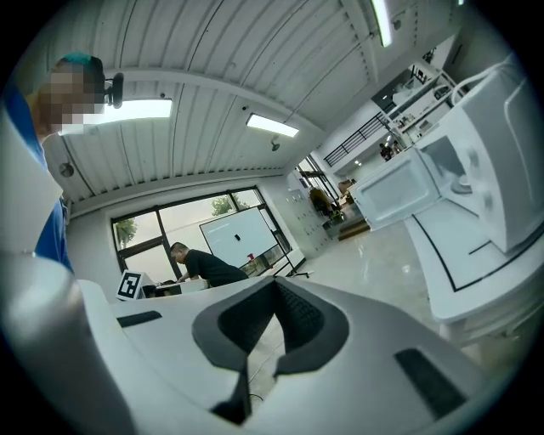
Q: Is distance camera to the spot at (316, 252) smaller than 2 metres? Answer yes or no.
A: No
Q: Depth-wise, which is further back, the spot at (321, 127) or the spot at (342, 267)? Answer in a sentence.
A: Of the spot at (321, 127) and the spot at (342, 267), the more remote from the camera is the spot at (321, 127).
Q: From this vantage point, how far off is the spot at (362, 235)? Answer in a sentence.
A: From where the picture was taken, the spot at (362, 235) is about 2.49 metres away.
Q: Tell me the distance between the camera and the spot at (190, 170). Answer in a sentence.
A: The spot at (190, 170) has a depth from the camera of 2.19 metres.
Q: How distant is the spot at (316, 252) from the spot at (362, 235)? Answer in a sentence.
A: The estimated distance from the spot at (316, 252) to the spot at (362, 235) is 1.12 metres.
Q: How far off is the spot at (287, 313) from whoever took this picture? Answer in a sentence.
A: The depth of the spot at (287, 313) is 0.08 metres.
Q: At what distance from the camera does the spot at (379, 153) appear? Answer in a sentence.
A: In camera coordinates, the spot at (379, 153) has a depth of 3.14 metres.
